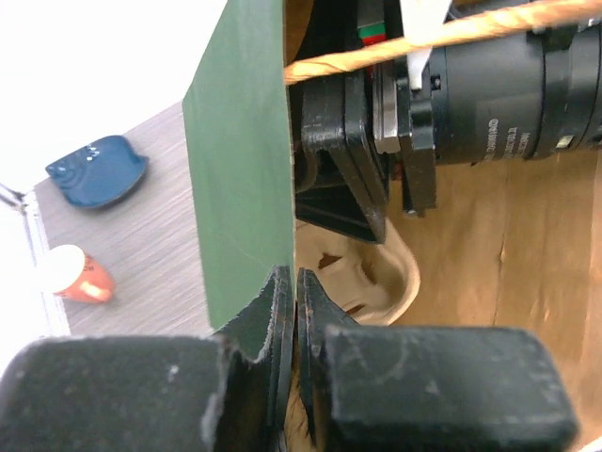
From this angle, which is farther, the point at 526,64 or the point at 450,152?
the point at 450,152

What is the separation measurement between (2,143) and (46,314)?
1.082 feet

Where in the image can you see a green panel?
(240, 169)

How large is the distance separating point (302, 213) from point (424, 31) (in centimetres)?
11.0

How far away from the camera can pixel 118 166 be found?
0.66m

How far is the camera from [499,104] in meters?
0.12

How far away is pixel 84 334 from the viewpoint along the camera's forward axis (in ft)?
1.76

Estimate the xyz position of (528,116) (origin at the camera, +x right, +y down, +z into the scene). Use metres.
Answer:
(0.074, -0.036, 0.119)

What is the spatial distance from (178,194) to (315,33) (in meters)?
0.53

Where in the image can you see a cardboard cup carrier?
[388, 275]

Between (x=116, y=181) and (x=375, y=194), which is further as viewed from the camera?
(x=116, y=181)

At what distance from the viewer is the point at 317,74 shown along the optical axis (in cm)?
10.9

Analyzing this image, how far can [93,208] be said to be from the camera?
2.139 feet

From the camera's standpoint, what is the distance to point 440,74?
119 millimetres

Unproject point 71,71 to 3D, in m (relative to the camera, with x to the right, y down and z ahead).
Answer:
(-0.405, -0.276, 0.642)

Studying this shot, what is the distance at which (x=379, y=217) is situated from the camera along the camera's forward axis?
0.16 m

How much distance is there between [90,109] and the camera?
70.4cm

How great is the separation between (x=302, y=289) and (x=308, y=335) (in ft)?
0.11

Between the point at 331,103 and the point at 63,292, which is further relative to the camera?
the point at 63,292
